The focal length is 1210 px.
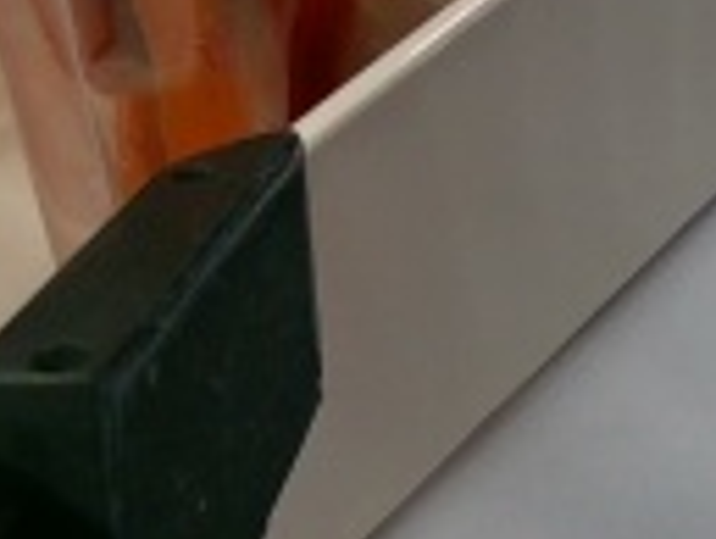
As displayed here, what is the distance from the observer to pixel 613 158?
17.1 cm

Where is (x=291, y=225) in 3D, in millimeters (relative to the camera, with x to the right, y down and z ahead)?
(-5, -4, 96)

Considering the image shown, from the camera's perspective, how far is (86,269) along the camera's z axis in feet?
0.271

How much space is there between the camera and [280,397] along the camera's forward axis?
9.6 centimetres

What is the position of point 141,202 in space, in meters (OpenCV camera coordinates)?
(-0.015, -0.005, 0.092)

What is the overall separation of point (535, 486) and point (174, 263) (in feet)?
0.411

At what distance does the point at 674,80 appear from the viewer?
170 mm

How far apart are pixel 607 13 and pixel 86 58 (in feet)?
0.217

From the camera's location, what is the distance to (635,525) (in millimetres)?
187

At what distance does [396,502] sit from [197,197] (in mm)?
105

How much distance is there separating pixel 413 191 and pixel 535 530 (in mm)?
74

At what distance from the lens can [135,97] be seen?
0.106 m

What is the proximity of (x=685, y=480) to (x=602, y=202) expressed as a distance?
47mm

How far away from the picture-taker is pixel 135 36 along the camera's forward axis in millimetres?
111

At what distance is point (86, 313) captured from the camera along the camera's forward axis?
7.7 cm

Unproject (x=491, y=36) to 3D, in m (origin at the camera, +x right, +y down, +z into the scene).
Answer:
(0.015, -0.026, 0.133)

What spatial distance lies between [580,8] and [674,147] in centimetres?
4.9

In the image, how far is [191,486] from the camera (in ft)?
0.264
